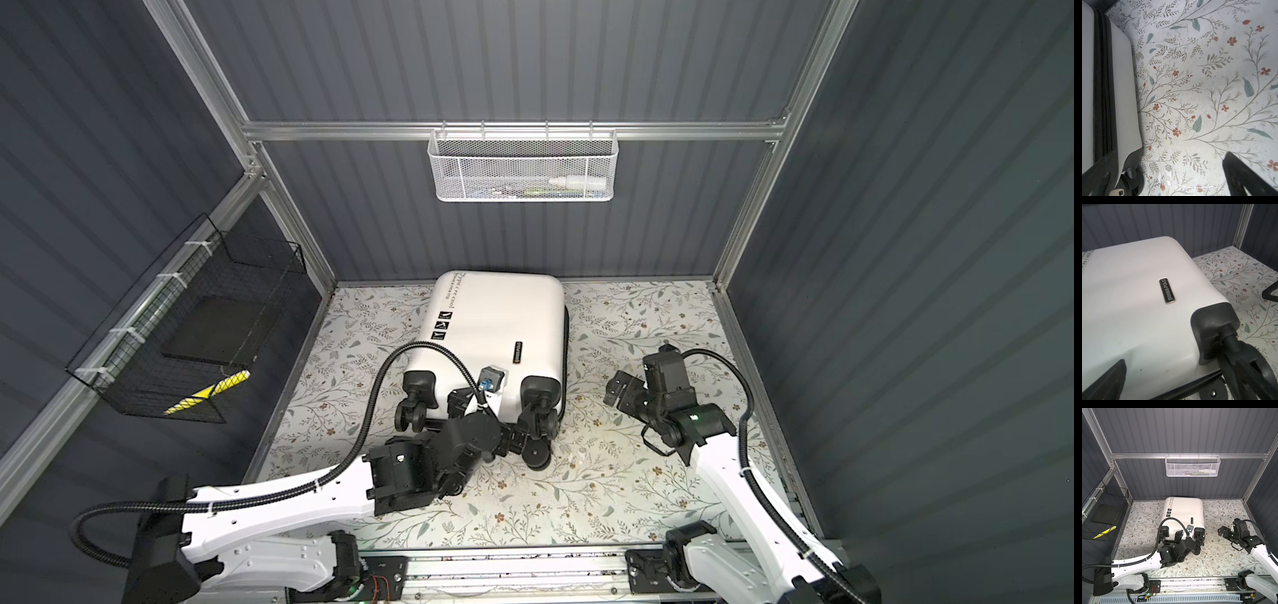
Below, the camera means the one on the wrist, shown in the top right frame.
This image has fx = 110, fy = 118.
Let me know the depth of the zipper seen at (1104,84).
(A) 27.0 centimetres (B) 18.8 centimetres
B

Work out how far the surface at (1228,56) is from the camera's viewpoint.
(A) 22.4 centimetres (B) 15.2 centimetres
A

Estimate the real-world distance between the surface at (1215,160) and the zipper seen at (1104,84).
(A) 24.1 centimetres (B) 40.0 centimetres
A

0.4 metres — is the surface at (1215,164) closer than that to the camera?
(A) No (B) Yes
B

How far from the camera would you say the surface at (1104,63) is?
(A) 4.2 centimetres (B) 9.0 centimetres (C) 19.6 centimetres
C

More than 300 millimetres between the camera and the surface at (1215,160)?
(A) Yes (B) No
B

